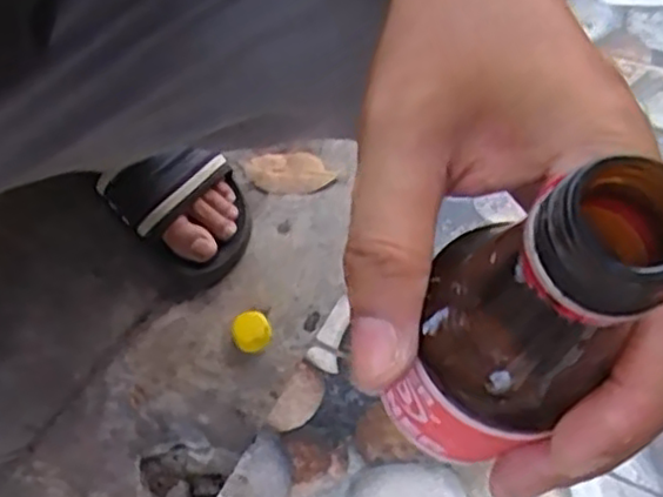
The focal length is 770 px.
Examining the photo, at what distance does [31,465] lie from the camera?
571 millimetres

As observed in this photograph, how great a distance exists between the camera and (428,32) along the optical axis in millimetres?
193

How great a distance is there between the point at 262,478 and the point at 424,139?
41.0 centimetres

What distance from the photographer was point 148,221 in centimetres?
65.4

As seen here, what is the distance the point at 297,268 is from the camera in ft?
2.136

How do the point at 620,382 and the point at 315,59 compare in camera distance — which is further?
the point at 315,59

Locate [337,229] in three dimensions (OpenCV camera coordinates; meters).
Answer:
(0.005, -0.016, 0.655)

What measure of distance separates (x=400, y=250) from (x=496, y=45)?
5.7 centimetres

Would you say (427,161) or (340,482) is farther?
(340,482)

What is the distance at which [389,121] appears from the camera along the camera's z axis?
190mm

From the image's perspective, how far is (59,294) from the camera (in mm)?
651

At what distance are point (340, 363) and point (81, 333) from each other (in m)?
0.217

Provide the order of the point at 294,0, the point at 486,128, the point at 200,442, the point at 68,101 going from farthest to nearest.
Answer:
the point at 200,442, the point at 68,101, the point at 294,0, the point at 486,128

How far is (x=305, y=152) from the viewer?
73.0cm

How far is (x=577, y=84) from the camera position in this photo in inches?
7.18

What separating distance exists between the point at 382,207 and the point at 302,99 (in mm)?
230

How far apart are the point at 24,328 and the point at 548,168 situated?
0.556 meters

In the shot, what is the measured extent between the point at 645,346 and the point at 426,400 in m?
0.056

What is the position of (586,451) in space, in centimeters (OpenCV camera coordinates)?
(5.6, 4.5, 17.1)

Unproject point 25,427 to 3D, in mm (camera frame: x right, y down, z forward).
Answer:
(-238, 139, 596)

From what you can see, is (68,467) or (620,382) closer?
(620,382)

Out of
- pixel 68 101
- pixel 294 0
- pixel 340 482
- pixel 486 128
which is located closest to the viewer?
pixel 486 128

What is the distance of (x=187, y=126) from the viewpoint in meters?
0.441
